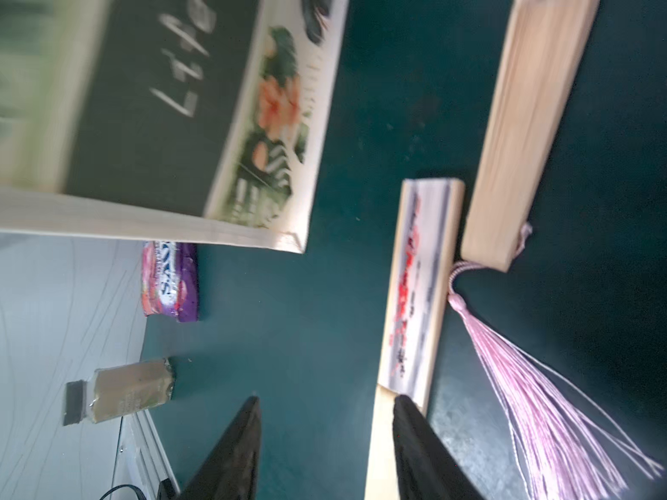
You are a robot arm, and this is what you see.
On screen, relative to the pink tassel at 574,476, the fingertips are higher.
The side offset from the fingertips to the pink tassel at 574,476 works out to 9.8cm right.
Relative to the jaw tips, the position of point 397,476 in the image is lower.
